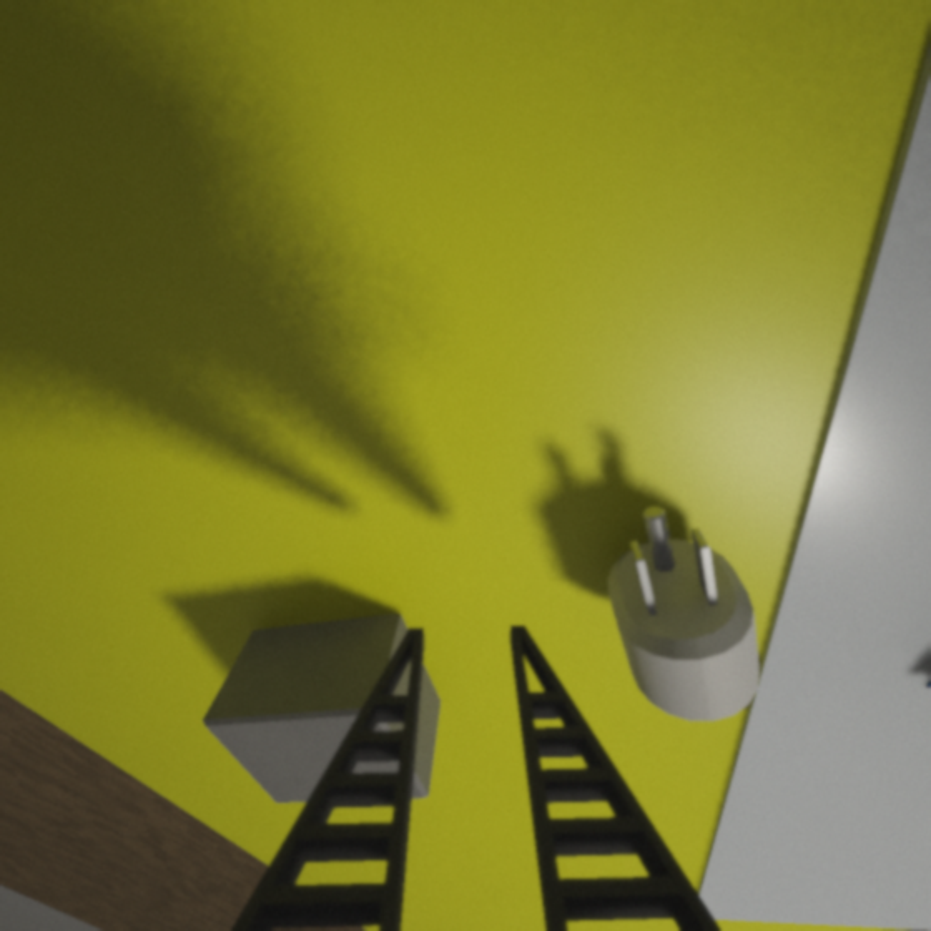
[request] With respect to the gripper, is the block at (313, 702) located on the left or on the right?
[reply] left
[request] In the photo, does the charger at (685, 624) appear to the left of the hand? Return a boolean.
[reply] false
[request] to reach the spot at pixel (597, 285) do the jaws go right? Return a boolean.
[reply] true
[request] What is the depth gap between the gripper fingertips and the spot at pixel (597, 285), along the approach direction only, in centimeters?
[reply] 1.9
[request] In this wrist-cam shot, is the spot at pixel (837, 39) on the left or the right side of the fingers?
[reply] right
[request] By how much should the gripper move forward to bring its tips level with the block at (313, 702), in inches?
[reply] 0.3
